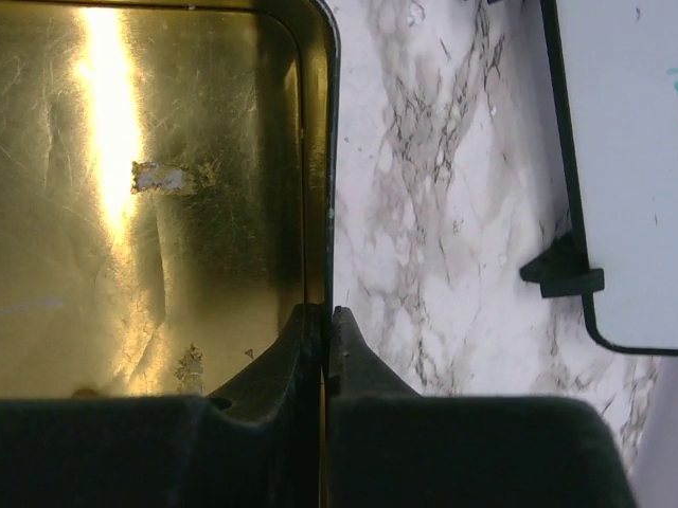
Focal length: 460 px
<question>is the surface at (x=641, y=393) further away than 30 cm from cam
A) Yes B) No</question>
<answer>A</answer>
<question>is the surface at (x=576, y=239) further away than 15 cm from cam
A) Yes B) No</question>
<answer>A</answer>
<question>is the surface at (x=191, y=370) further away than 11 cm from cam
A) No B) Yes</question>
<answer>B</answer>
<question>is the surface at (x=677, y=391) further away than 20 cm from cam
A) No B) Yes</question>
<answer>B</answer>
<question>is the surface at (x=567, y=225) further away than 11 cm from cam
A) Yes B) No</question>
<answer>A</answer>
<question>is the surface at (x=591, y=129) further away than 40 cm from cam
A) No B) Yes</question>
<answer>A</answer>
